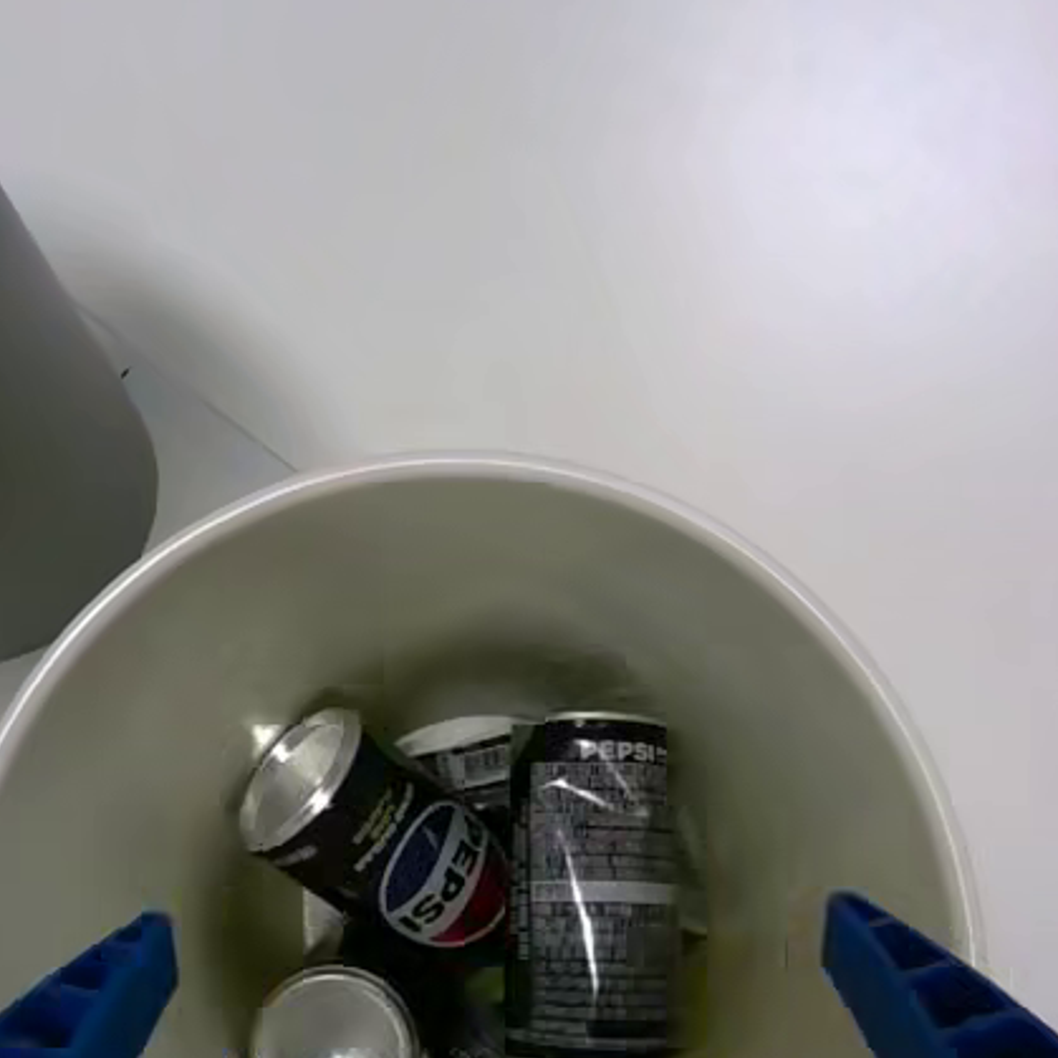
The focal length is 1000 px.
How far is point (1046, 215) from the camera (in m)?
0.476
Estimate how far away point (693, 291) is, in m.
0.469
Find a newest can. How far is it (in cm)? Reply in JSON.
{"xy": [597, 885], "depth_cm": 28.8}
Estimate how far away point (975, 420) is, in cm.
45.3
